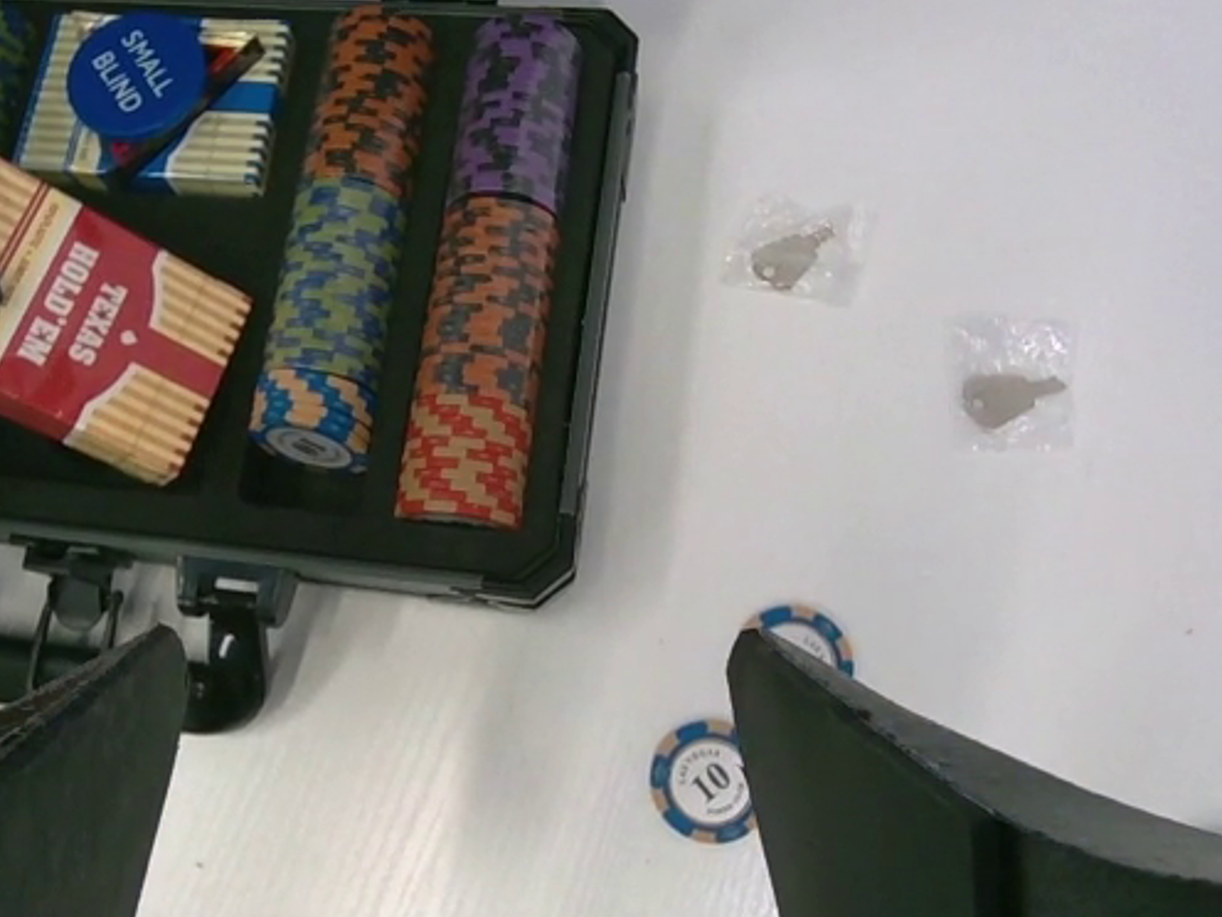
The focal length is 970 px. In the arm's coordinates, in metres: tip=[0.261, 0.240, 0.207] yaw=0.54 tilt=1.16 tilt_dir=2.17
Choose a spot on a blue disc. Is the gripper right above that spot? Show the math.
Blue disc: at (134, 80)
Where the gripper would land: (537, 734)
Error right in the picture ≈ -0.128 m
Error up in the picture ≈ 0.210 m
Picture right, in the arm's axes = (cos(yaw), sin(yaw)) = (cos(0.54), sin(0.54)) = (0.858, 0.514)
Picture up, in the arm's axes = (-sin(yaw), cos(yaw)) = (-0.514, 0.858)
Move = error right × picture right + error up × picture up = -0.128 × (0.858, 0.514) + 0.210 × (-0.514, 0.858) = (-0.218, 0.114) m
Target = tip + move = (0.261, 0.240) + (-0.218, 0.114) = (0.043, 0.354) m
Length of the move = √((-0.218)² + 0.114²) = 0.246 m
Lined up (within 0.02 m)? 0.246 ≥ 0.02, so no
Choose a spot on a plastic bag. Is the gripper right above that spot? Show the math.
Plastic bag: at (1011, 363)
Where the gripper would land: (537, 734)
Error right in the picture ≈ 0.173 m
Error up in the picture ≈ 0.129 m
Picture right, in the arm's axes = (cos(yaw), sin(yaw)) = (cos(0.54), sin(0.54)) = (0.858, 0.514)
Picture up, in the arm's axes = (-sin(yaw), cos(yaw)) = (-0.514, 0.858)
Move = error right × picture right + error up × picture up = 0.173 × (0.858, 0.514) + 0.129 × (-0.514, 0.858) = (0.082, 0.200) m
Target = tip + move = (0.261, 0.240) + (0.082, 0.200) = (0.343, 0.440) m
Length of the move = √(0.082² + 0.200²) = 0.216 m
Lined up (within 0.02 m)? 0.216 ≥ 0.02, so no
